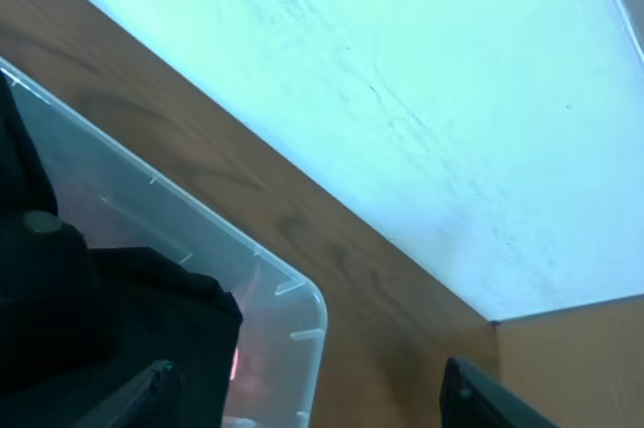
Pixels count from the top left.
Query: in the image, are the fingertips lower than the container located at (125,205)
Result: yes
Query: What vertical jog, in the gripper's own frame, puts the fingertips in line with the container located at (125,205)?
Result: down by 0.036 metres
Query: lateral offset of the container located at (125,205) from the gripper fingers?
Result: left by 0.106 metres
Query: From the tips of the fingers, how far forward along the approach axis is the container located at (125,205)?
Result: approx. 0.177 metres
